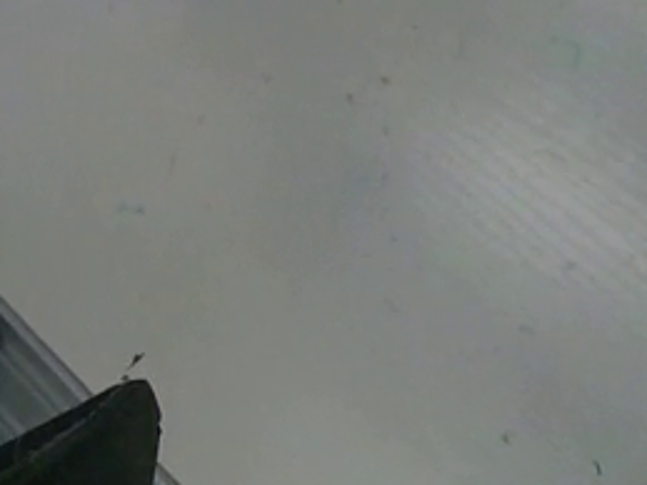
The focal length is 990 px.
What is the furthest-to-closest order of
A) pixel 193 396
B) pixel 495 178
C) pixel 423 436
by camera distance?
1. pixel 193 396
2. pixel 423 436
3. pixel 495 178

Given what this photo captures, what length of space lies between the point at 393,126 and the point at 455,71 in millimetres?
29

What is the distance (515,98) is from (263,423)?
0.157 meters

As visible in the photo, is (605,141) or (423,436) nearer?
(605,141)

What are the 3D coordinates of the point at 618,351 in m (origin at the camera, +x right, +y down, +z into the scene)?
(0.087, 0.032, 0.283)

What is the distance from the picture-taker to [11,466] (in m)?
0.110

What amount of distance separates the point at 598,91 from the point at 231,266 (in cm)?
15.8

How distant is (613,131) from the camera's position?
0.279 meters

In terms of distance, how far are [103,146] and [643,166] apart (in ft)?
0.749

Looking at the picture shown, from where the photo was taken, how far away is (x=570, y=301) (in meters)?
0.291

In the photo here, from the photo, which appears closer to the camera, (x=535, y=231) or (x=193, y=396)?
(x=535, y=231)

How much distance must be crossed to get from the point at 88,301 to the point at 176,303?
5.2 cm

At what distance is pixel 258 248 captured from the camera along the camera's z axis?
0.367 metres

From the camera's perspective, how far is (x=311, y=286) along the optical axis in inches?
13.93

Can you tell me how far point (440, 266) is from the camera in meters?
0.319

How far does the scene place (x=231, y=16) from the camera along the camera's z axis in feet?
1.203

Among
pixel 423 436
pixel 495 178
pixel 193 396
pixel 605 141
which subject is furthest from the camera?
pixel 193 396

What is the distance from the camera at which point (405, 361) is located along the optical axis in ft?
1.086

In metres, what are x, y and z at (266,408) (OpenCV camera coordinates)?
(-0.021, 0.062, 0.372)

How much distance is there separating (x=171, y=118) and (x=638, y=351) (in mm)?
202

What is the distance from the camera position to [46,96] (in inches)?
17.11

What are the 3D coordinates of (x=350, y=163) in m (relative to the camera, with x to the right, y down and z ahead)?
(0.010, -0.027, 0.338)

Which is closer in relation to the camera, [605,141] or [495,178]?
[605,141]
